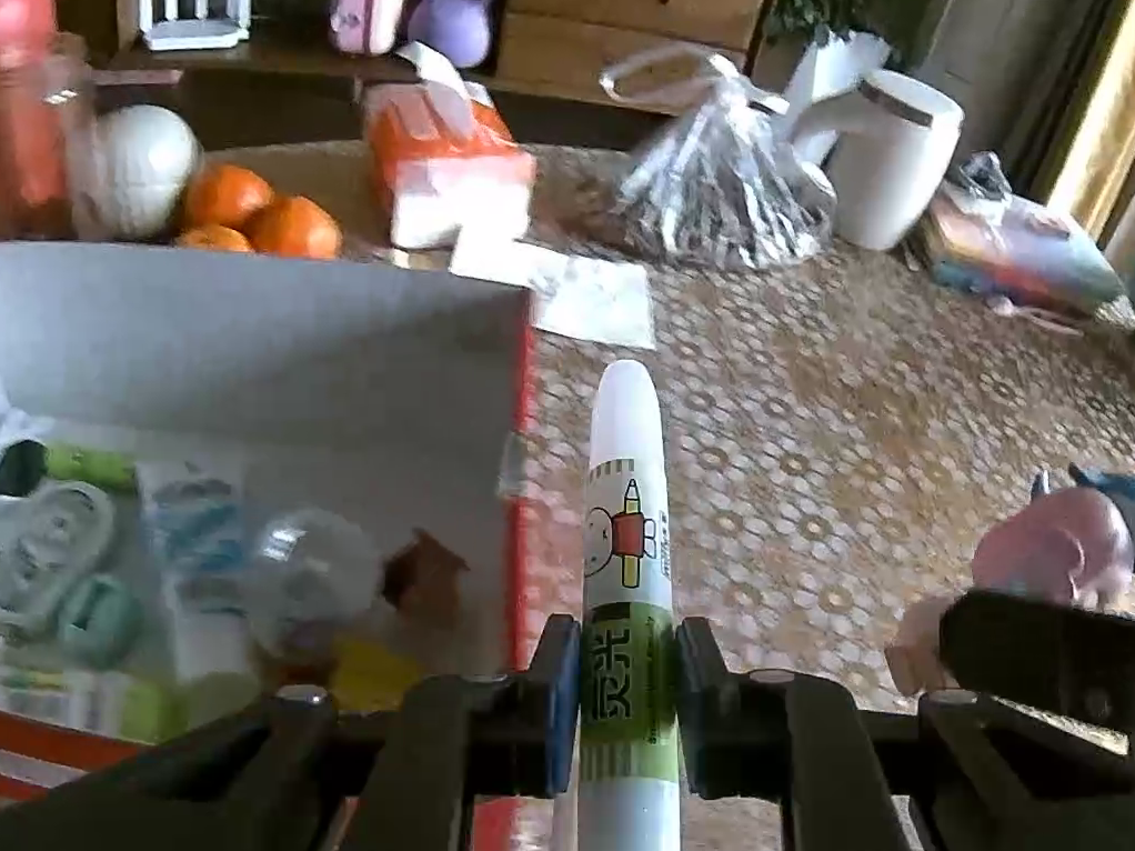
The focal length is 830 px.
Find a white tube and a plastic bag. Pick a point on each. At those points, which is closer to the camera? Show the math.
White tube: pixel (631, 822), depth ≈ 11.6 cm
Plastic bag: pixel (711, 190), depth ≈ 57.3 cm
Depths: 11.6 < 57.3
Closer: white tube
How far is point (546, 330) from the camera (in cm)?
49.3
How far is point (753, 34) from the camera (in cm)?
152.6
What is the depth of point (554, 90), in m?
1.583
